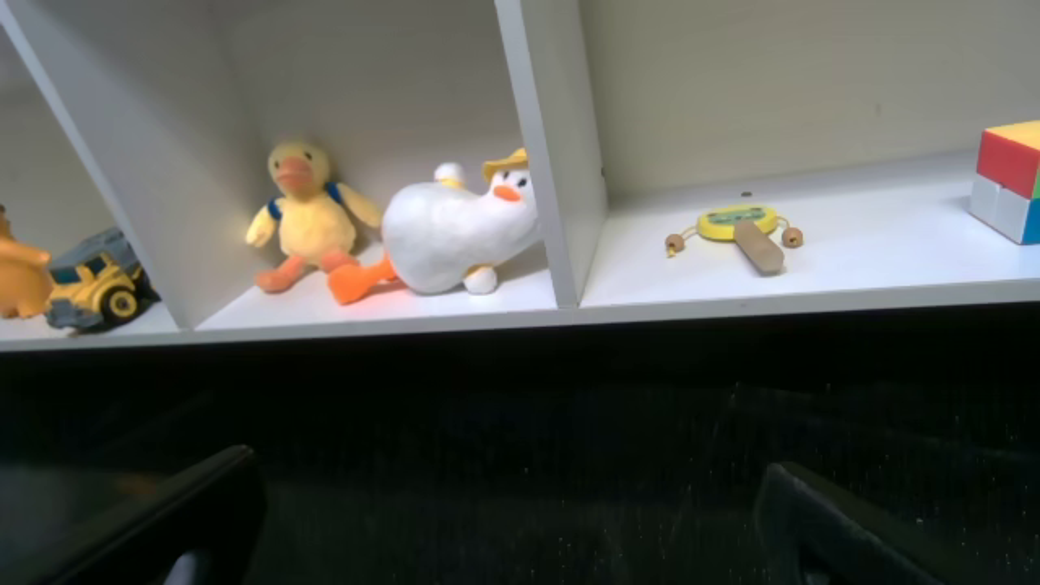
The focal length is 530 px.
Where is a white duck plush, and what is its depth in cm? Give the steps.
Location: (457, 229)
Endpoints: (421, 183), (442, 292)
Size in the image = √((442 - 421)² + (292 - 183)²) = 111 px
Physical size ≈ 7.5 cm
Depth = focal length · physical size / size in the image = 530 · 7.5 / 111 = 35.8 cm
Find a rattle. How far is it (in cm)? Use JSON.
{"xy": [741, 225], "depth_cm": 34.7}
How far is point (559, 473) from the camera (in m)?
0.324
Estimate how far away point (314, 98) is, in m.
0.473
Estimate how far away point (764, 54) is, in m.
0.410
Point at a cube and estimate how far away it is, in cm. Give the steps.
Location: (1009, 148)
Endpoints: (1008, 125), (1008, 189)
Size in the image = 189 - 125 = 64 px
Physical size ≈ 3.4 cm
Depth = focal length · physical size / size in the image = 530 · 3.4 / 64 = 28.2 cm
